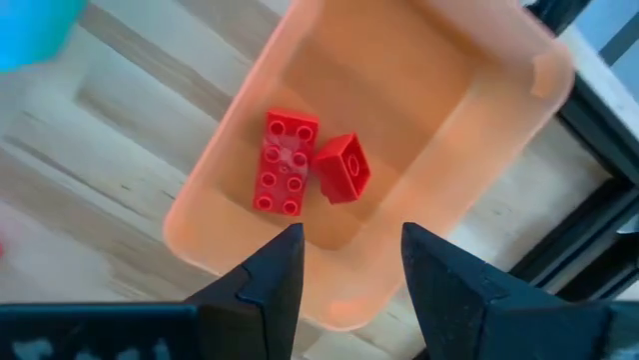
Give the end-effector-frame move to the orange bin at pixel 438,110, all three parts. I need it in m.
Right by 0.064 m, then up by 0.024 m, then forward by 0.122 m.
